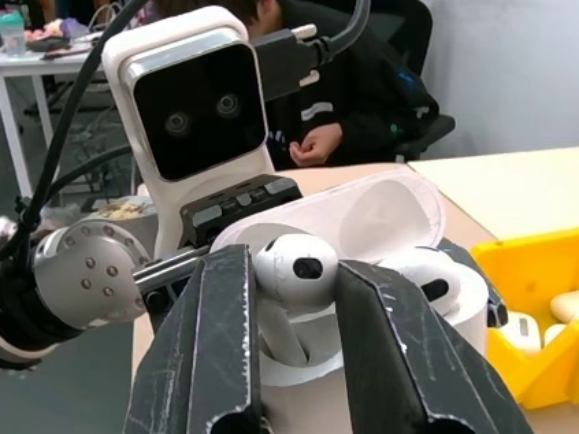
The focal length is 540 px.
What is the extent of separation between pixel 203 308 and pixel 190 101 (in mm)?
110

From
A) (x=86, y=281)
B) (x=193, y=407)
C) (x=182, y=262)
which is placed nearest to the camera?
(x=193, y=407)

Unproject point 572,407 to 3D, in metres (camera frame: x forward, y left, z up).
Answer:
(0.366, -0.189, -0.127)

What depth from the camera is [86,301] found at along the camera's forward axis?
0.857 ft

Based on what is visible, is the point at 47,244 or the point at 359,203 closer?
the point at 359,203

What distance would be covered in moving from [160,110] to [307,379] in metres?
0.097

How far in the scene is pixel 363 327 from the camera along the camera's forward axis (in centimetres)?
8.0

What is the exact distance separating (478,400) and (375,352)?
0.015 m

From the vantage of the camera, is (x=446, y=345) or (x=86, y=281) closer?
(x=446, y=345)

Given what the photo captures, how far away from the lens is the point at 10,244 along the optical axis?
25.8 centimetres

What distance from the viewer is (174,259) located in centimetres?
16.3

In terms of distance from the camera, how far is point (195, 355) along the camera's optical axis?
0.210 feet

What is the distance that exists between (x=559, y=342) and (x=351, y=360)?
295 mm

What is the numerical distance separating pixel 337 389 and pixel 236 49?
0.108m

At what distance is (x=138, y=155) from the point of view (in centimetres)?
17.8

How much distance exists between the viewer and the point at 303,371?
109 millimetres

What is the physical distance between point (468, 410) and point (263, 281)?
48 mm

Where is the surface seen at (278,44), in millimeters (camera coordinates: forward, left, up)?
(191, 4, 60)

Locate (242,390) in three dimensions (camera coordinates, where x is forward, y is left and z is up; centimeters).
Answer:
(6.0, 0.5, -1.9)

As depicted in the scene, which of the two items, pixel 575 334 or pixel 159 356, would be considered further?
pixel 575 334

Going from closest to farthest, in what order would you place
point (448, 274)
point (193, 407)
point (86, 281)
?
point (193, 407), point (448, 274), point (86, 281)

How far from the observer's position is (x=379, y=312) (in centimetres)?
7.4

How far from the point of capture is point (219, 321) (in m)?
0.070
